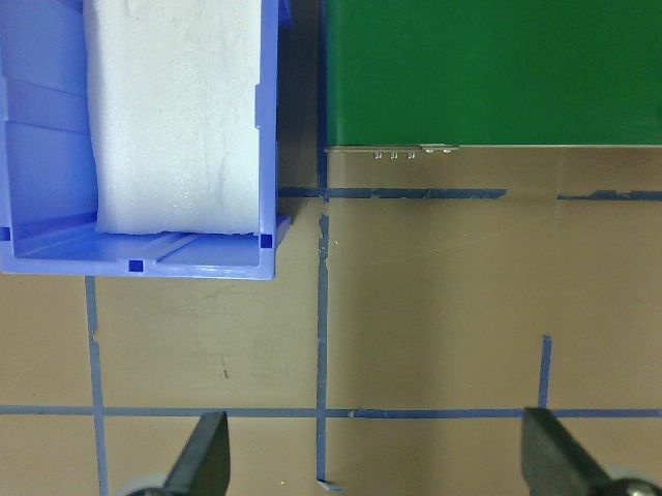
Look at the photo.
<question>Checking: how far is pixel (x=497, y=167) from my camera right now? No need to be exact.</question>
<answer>Somewhere near 0.48 m.</answer>
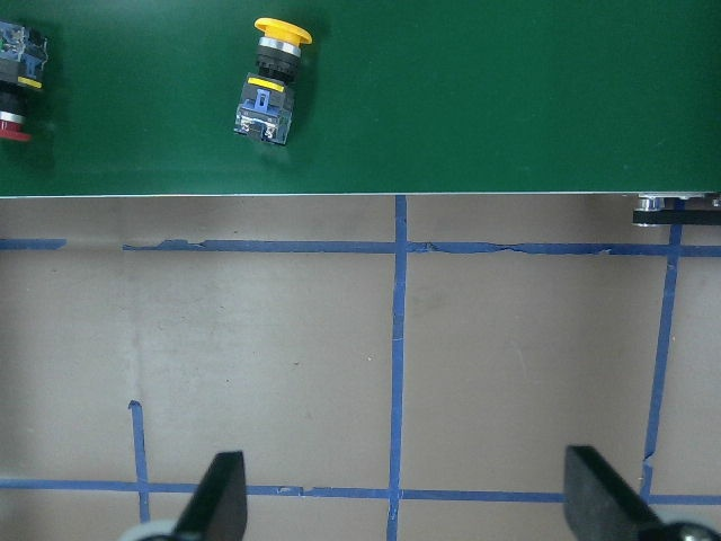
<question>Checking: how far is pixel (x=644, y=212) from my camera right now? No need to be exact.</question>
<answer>Somewhere near 0.41 m.</answer>
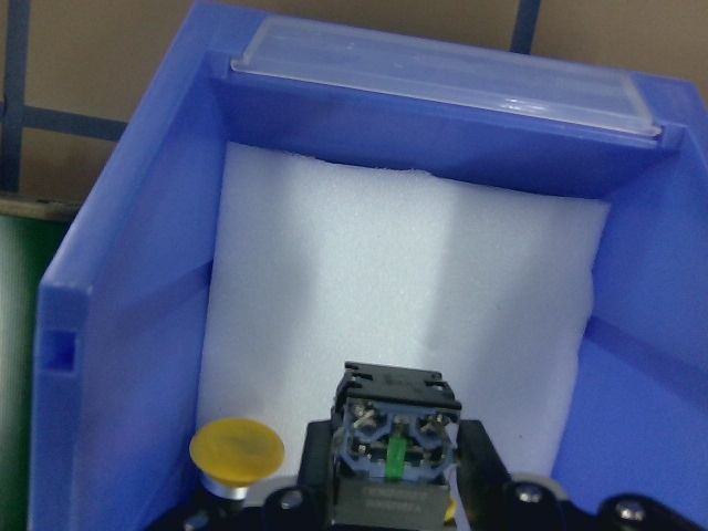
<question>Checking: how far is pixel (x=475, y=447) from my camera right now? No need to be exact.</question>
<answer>Somewhere near 0.14 m.</answer>
